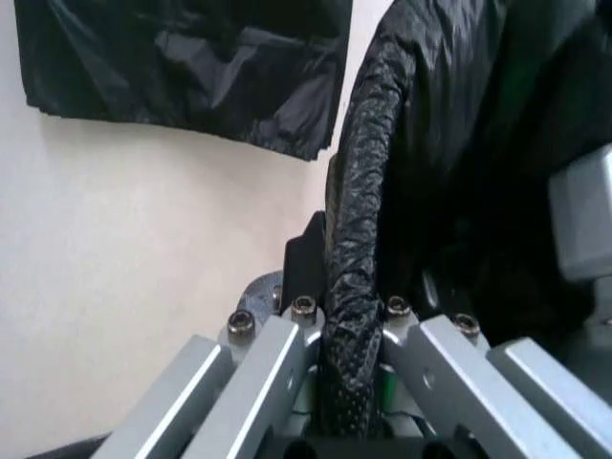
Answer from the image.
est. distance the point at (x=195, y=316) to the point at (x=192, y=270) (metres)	0.06
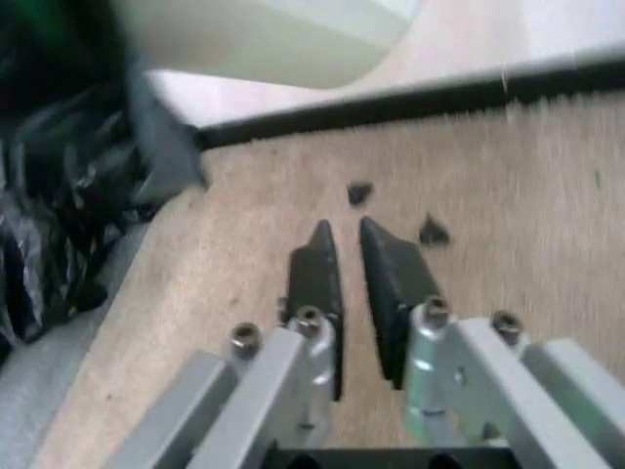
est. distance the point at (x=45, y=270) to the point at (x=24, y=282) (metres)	0.04
